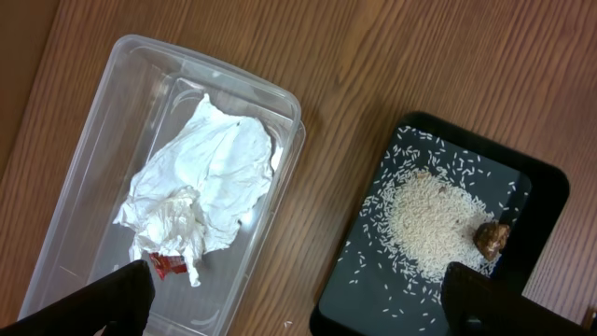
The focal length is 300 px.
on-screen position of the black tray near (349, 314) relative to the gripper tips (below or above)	Below.
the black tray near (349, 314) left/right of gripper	Right.
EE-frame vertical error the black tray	24 centimeters down.
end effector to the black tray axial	19 centimeters.
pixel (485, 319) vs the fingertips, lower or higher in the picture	Lower.
